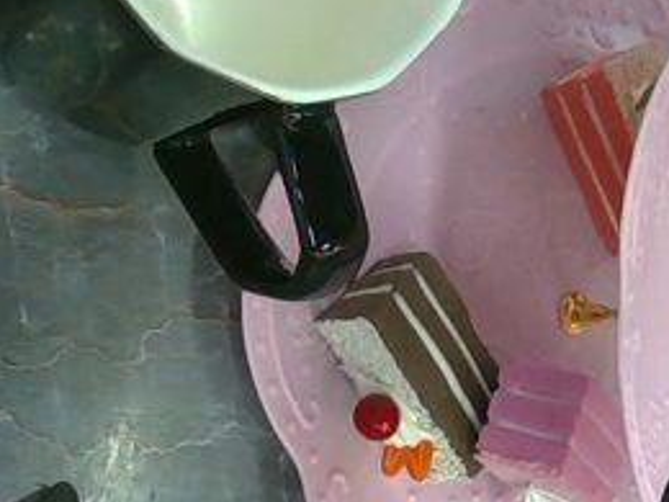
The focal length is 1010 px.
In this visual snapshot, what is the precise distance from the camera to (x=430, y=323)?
0.293 metres

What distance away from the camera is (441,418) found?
29.1 centimetres

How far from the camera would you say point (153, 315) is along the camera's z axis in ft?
0.940

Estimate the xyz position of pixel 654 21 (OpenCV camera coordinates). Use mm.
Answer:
(115, -81, 367)

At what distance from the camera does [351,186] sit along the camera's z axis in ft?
0.671

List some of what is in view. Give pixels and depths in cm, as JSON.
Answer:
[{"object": "striped chocolate slice", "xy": [405, 341], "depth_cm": 28.8}, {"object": "pink cake cube", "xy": [557, 438], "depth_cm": 28.0}, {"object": "reddish layered slice", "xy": [593, 135], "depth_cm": 34.0}]

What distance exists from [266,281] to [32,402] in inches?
3.39

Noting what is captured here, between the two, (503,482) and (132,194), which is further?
(503,482)

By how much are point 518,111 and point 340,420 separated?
12.5 cm

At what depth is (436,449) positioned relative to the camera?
29.6 cm

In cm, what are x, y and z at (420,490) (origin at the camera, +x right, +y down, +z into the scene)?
(2.8, 7.6, 31.5)

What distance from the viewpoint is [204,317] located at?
29.4cm

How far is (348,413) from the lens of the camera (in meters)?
0.300

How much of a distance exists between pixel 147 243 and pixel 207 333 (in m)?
0.031

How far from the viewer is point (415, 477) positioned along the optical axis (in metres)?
0.296

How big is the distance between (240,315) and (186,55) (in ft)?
0.436
